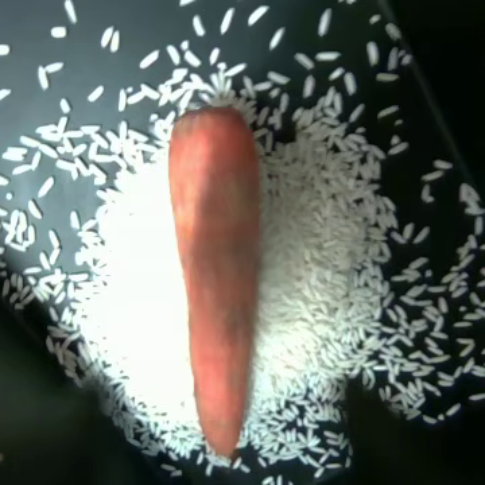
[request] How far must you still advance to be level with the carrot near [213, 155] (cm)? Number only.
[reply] 5.8
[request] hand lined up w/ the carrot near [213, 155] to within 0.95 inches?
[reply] No.
